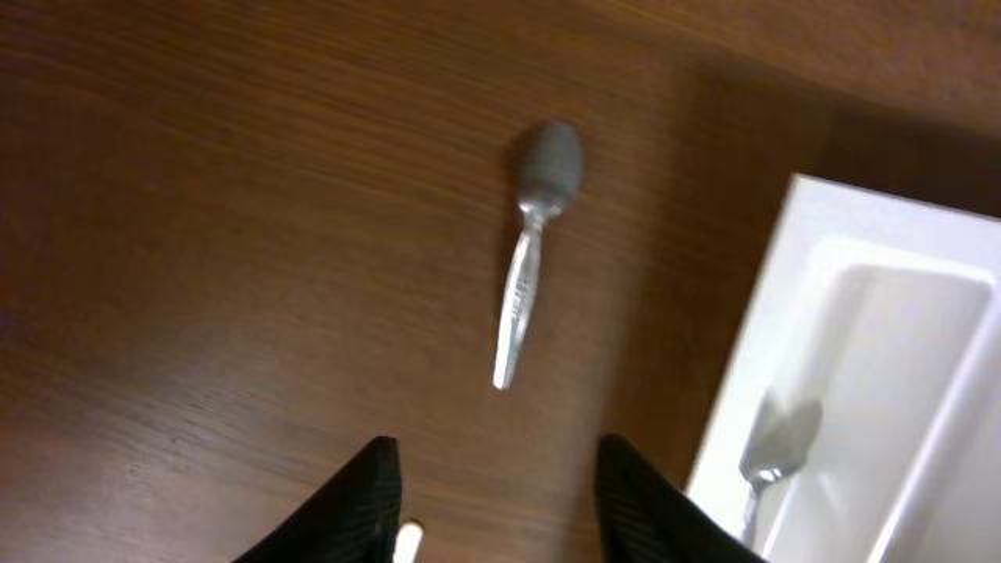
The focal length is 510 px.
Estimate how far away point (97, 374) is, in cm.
25.8
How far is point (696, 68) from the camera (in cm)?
22.5
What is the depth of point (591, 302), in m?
0.249
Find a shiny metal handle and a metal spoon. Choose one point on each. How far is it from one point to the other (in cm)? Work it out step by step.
Shiny metal handle: pixel (523, 274), depth ≈ 23.9 cm
Metal spoon: pixel (554, 158), depth ≈ 22.3 cm
Offset in the image plane ≈ 5.2 cm
Depth offset = 23.9 - 22.3 = 1.6 cm
Straight-line distance = √(offset in the image plane² + depth offset²) = √(5.2² + 1.6²) = 5.4 cm
